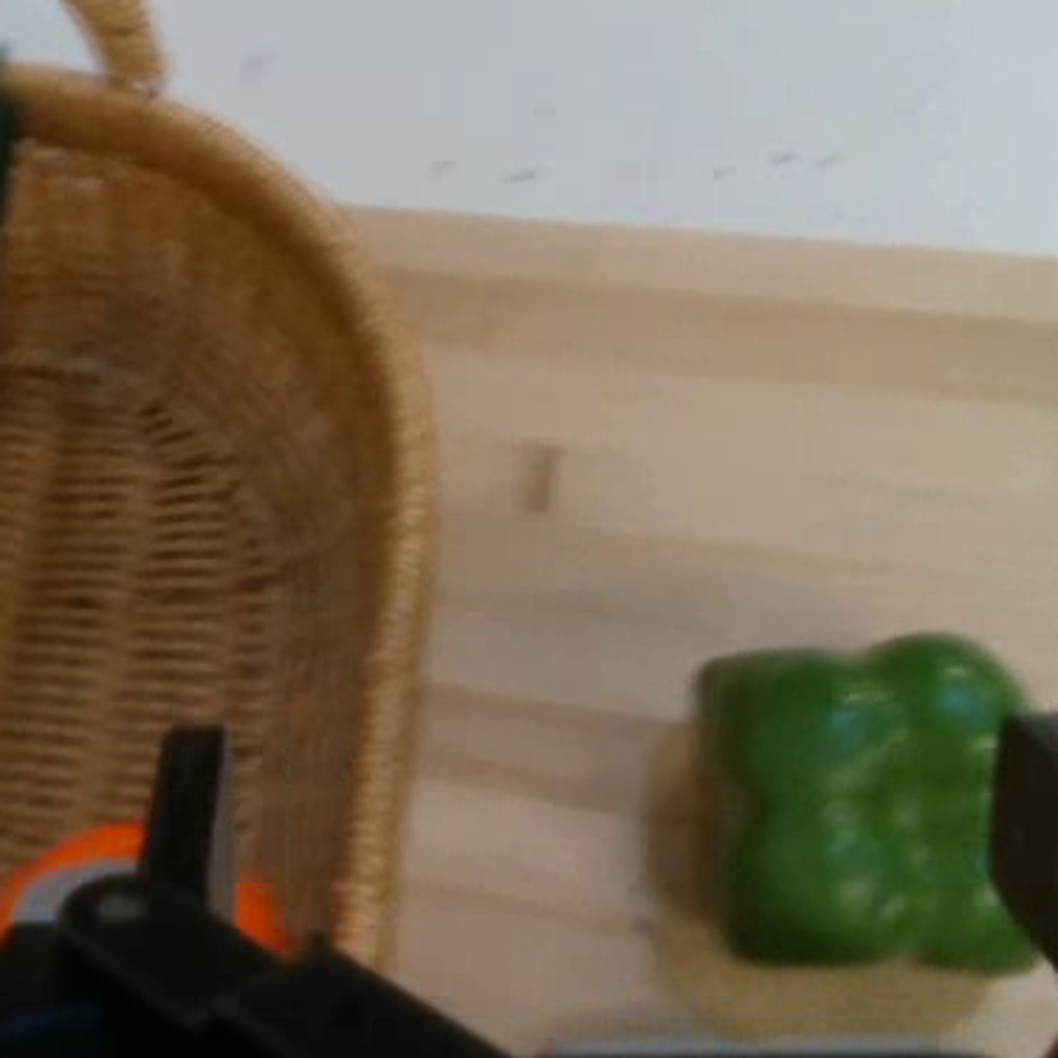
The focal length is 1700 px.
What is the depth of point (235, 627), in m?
0.420
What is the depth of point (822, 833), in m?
0.306
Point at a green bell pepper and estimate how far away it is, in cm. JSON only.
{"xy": [853, 765], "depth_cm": 30.6}
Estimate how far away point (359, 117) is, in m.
0.505
